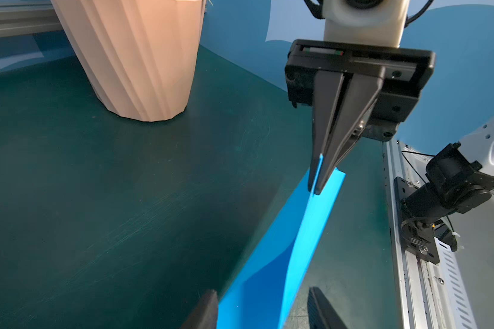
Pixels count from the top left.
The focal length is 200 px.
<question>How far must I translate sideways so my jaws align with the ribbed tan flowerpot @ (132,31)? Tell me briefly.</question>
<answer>Laterally, the ribbed tan flowerpot @ (132,31) lies away from the gripper tips by 0.157 m left.</answer>
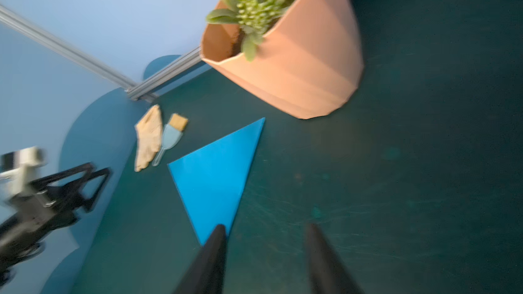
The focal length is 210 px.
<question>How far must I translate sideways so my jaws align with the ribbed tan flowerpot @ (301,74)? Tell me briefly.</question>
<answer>Laterally, the ribbed tan flowerpot @ (301,74) lies away from the gripper tips by 0.046 m right.</answer>
